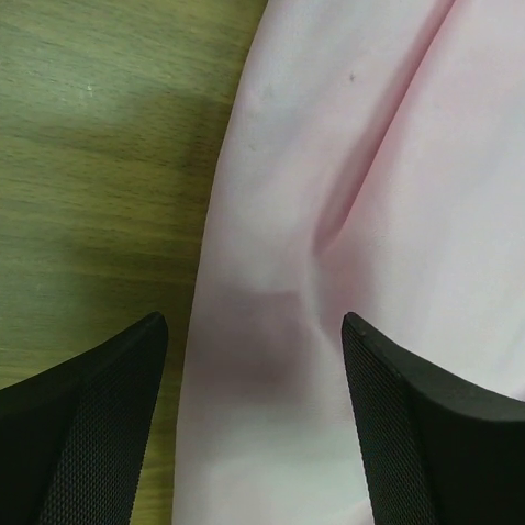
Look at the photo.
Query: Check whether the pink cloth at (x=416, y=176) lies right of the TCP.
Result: yes
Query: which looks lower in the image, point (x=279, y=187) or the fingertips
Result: the fingertips
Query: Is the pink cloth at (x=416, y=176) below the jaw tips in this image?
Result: no
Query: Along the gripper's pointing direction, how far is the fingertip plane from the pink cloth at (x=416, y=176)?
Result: 61 mm
